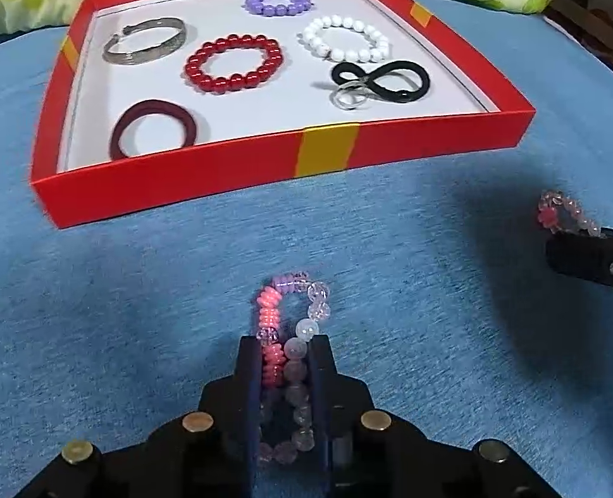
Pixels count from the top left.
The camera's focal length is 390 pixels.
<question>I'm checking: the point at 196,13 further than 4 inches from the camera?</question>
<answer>Yes</answer>
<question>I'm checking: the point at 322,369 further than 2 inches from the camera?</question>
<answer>Yes</answer>
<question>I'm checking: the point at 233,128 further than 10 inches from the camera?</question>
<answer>No</answer>
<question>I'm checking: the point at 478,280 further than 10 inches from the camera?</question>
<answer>No</answer>
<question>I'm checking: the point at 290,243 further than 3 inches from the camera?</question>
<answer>Yes</answer>
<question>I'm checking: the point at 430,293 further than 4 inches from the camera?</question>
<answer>Yes</answer>
